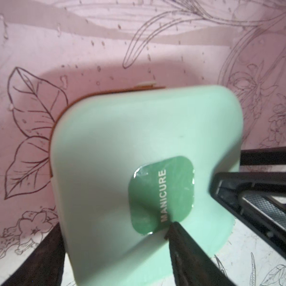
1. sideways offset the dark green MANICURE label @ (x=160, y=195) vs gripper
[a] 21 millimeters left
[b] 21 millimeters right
b
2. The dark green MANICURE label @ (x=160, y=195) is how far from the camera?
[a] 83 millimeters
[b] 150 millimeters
a
